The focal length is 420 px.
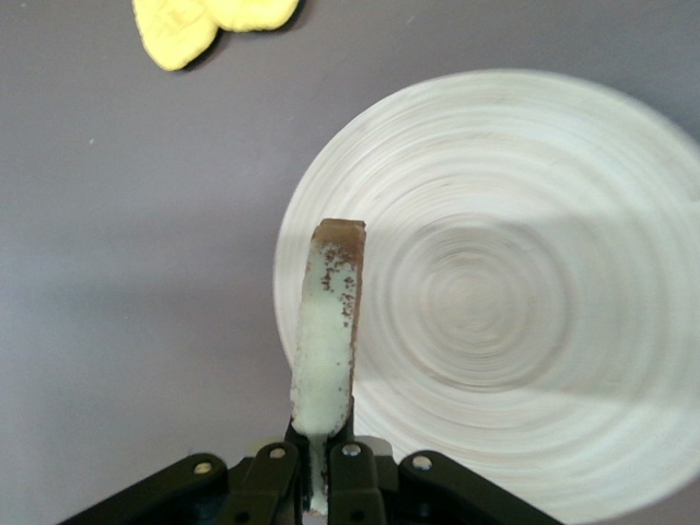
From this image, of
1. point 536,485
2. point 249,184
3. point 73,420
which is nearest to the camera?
point 536,485

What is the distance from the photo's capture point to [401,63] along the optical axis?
0.306 metres

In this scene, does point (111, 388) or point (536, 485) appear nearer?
point (536, 485)

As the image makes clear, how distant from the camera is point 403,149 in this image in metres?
0.286

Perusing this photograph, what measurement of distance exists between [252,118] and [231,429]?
30.5cm

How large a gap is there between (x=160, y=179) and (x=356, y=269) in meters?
0.361

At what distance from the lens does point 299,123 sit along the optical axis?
1.155 feet

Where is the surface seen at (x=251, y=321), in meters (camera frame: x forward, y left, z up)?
(0.400, 0.096, -0.054)

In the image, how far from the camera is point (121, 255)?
18.47 inches

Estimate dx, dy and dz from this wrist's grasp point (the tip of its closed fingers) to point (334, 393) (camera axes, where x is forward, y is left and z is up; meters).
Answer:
(-0.031, -0.005, 0.019)

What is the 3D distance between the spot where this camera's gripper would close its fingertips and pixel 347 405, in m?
0.035

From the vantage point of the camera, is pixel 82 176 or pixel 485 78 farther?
pixel 82 176

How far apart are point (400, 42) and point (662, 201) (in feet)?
0.652

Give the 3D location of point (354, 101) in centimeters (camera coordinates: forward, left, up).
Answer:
(32.8, -0.2, 12.7)

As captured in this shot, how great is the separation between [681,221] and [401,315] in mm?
181

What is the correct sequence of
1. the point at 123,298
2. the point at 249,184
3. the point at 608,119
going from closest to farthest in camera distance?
1. the point at 608,119
2. the point at 249,184
3. the point at 123,298

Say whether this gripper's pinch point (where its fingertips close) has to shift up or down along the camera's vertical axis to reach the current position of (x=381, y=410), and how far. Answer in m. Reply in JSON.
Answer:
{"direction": "down", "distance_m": 0.058}

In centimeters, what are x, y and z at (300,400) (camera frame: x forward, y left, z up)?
(13.3, 1.7, -4.3)

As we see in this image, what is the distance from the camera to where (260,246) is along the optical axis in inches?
15.13

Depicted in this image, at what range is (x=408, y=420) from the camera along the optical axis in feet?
1.087

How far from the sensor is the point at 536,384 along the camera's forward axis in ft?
0.935

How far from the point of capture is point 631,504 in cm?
25.5

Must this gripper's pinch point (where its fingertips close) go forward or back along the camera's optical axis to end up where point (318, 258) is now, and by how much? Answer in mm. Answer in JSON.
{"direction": "back", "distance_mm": 24}

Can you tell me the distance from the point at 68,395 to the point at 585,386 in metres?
0.605

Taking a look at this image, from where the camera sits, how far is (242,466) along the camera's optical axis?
0.388 ft

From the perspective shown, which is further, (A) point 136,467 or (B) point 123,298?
(A) point 136,467

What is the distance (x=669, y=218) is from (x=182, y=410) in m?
0.465
